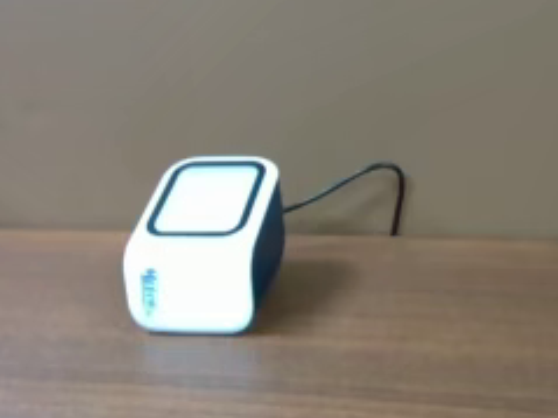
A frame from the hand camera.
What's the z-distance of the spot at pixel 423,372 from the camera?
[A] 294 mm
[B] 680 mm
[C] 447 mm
[C]
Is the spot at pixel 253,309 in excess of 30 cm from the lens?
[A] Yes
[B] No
[A]
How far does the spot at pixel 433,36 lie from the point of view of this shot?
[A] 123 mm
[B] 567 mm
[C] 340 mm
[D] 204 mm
[B]
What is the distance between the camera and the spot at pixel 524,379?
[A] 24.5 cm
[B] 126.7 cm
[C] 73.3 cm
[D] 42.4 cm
[D]
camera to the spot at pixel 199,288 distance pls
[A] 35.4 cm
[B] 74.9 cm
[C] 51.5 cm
[C]
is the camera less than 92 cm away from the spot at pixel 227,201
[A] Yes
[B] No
[A]
